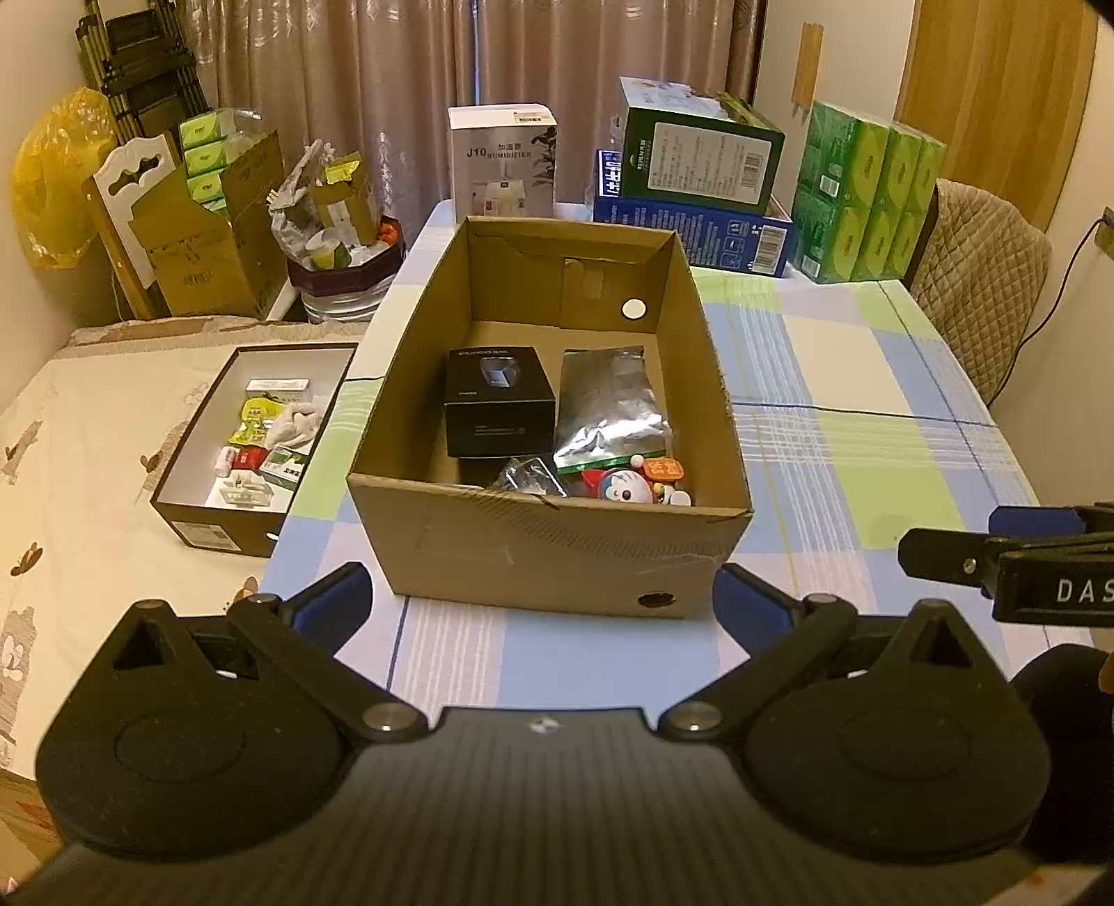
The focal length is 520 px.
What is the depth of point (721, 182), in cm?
58.0
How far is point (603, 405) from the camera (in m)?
0.396
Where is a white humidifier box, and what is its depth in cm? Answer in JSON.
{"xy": [500, 164], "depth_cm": 59.3}
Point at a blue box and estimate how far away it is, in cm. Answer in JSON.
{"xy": [723, 237], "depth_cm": 63.5}
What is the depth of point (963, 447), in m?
0.462
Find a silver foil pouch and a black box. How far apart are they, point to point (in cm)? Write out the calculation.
Silver foil pouch: pixel (613, 408), depth ≈ 39.1 cm
Black box: pixel (498, 400), depth ≈ 36.5 cm
Offset across the image ≈ 8.4 cm
Depth offset = 39.1 − 36.5 = 2.6 cm
Total distance = √(offset across the image² + depth offset²) = √(8.4² + 2.6²) = 8.8 cm
